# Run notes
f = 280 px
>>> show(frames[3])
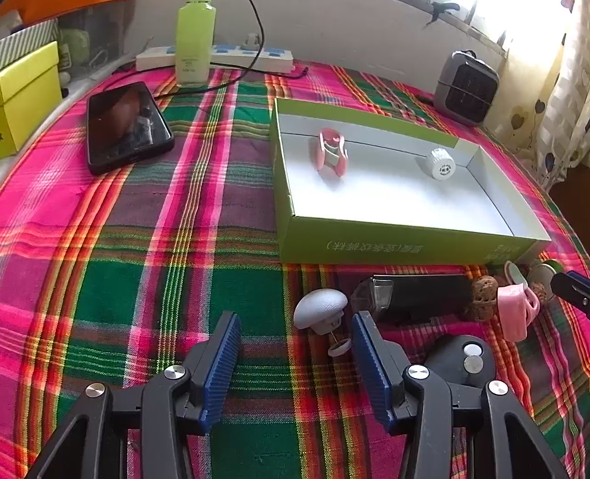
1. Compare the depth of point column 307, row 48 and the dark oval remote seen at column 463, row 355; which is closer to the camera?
I'd say the dark oval remote seen at column 463, row 355.
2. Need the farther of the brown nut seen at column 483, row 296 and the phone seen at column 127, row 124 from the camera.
The phone is deeper.
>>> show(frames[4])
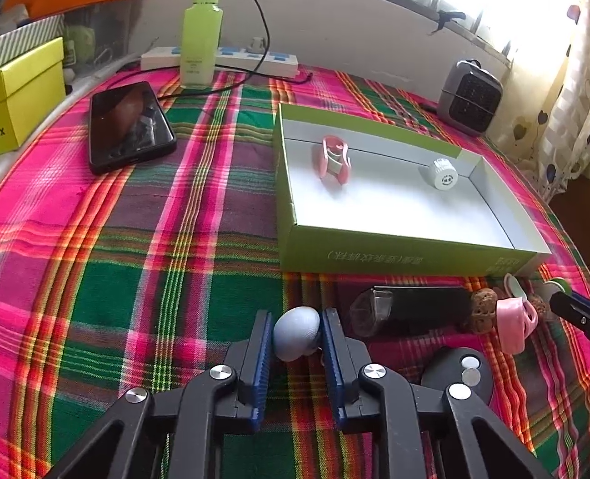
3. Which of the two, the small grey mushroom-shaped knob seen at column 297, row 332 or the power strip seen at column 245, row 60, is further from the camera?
The power strip is more distant.
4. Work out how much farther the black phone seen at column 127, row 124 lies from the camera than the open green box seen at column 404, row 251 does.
Roughly 59 mm.
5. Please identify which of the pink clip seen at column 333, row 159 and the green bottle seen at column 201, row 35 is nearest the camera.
That would be the pink clip.
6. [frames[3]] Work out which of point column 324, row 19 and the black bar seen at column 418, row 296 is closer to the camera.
It looks like the black bar seen at column 418, row 296 is nearer.
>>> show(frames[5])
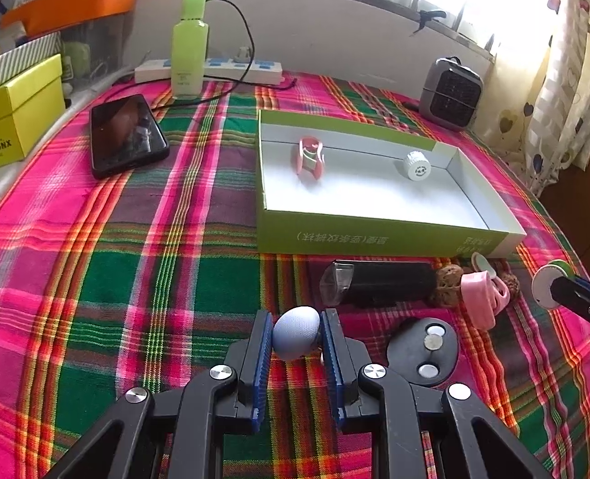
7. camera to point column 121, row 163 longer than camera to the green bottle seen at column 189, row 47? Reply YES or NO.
NO
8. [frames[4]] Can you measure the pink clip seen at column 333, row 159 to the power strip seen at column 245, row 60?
It comes to 272 mm.
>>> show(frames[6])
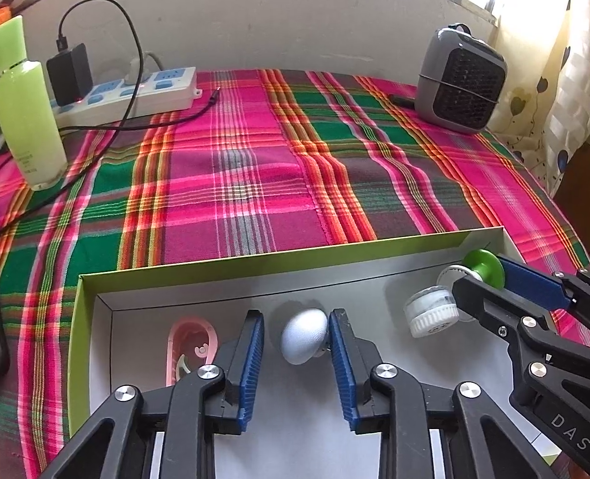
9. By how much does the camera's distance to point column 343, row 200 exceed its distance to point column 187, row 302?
It's 66 mm deeper.
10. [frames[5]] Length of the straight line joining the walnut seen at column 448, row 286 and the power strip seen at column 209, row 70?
It's about 446 mm.
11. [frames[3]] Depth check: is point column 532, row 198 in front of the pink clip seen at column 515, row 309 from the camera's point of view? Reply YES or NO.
NO
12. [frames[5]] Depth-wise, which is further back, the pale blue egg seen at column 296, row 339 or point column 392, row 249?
point column 392, row 249
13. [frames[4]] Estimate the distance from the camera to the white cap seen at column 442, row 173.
The depth is 234 mm.
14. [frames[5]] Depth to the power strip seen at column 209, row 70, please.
About 381 mm from the camera.
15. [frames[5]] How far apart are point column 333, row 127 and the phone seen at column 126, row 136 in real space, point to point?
209 mm
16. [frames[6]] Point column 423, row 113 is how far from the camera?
Depth: 301 mm.
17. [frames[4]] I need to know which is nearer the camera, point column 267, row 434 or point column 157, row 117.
I'd say point column 267, row 434.
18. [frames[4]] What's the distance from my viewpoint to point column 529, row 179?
Maybe 582 mm.
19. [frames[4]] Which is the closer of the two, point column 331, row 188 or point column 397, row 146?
Pretty sure it's point column 331, row 188.
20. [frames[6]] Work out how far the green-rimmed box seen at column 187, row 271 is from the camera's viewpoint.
Roughly 110 mm.
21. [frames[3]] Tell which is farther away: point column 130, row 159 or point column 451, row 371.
My answer is point column 130, row 159.
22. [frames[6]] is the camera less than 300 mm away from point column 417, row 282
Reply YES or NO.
YES
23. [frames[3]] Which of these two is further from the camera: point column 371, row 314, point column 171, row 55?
It would be point column 171, row 55.
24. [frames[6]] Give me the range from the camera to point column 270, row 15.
Looks like 344 mm.
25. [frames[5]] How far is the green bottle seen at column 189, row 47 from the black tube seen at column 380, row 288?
It's about 349 mm.
